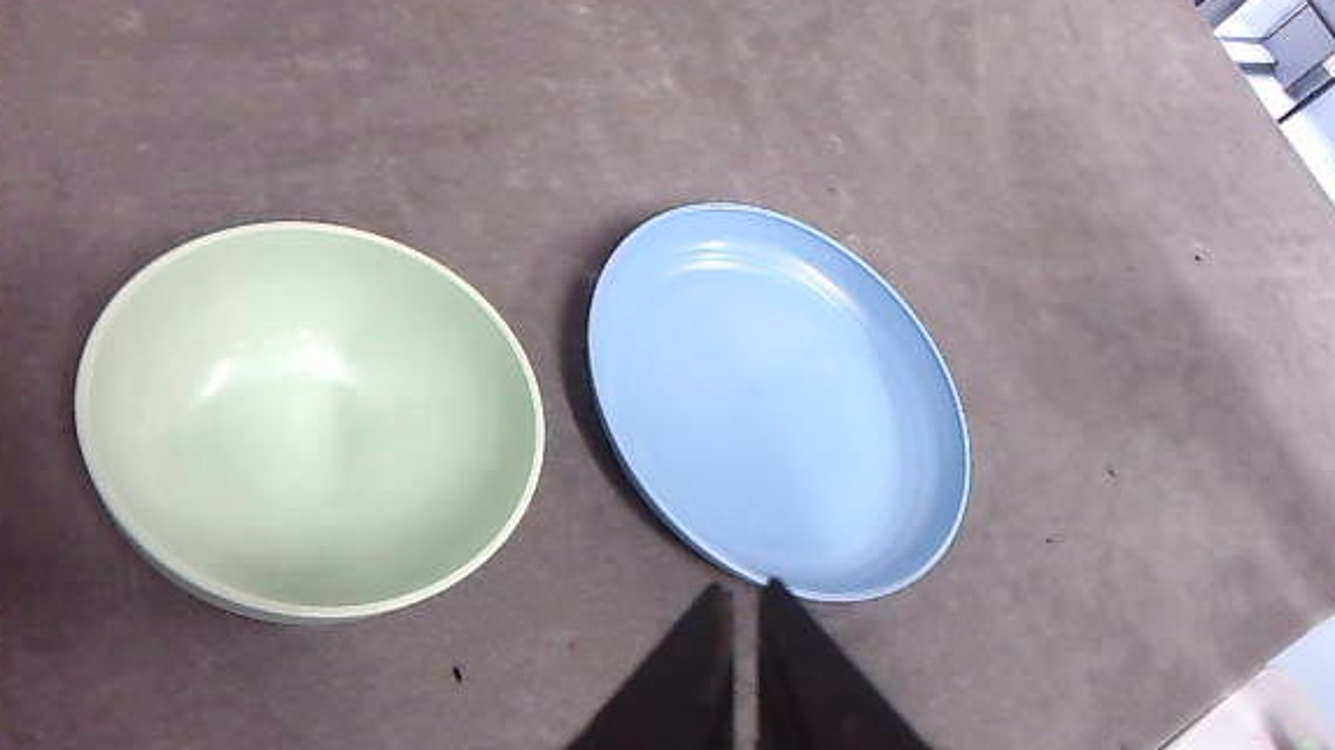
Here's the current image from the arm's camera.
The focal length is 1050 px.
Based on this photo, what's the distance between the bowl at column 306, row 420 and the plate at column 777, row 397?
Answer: 206 millimeters
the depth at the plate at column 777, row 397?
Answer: 492 millimeters
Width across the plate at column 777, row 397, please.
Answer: 197 millimeters
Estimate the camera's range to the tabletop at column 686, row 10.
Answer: 614 millimeters
